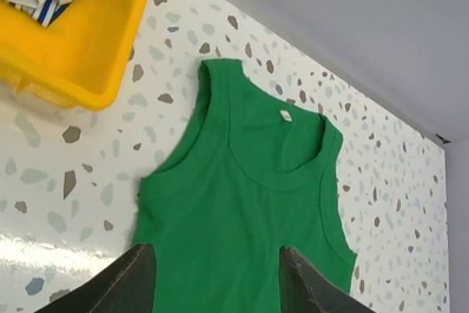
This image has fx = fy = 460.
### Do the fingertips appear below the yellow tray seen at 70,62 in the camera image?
Yes.

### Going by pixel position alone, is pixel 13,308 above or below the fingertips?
Below.

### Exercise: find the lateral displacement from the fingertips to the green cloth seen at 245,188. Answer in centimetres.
1.6 centimetres right.

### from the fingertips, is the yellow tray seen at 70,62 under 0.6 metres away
Yes.

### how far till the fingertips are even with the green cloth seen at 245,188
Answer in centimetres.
27.3 centimetres.

